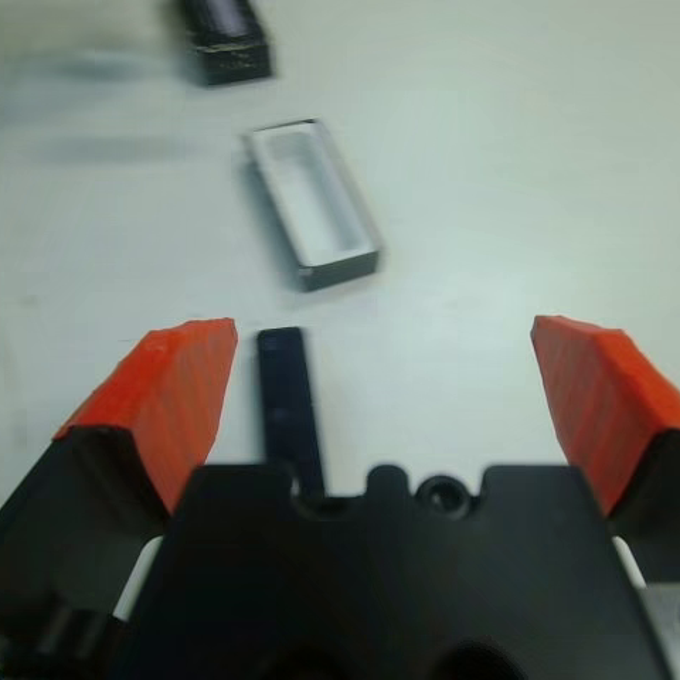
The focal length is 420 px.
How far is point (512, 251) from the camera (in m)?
0.27
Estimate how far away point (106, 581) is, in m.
0.07
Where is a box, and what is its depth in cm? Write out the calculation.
Location: (315, 200)
Endpoints: (276, 125), (348, 281)
Size in the image = √((348 - 276)² + (281 - 125)²) = 172 px
Physical size ≈ 10.7 cm
Distance from the camera = focal length × physical size / size in the image = 420 × 10.7 / 172 = 26.1 cm
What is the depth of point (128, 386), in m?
0.08
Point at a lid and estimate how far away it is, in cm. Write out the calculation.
Location: (221, 41)
Endpoints: (192, 49), (262, 26)
Size in the image = √((262 - 192)² + (49 - 26)²) = 74 px
Physical size ≈ 4.9 cm
Distance from the camera = focal length × physical size / size in the image = 420 × 4.9 / 74 = 27.8 cm
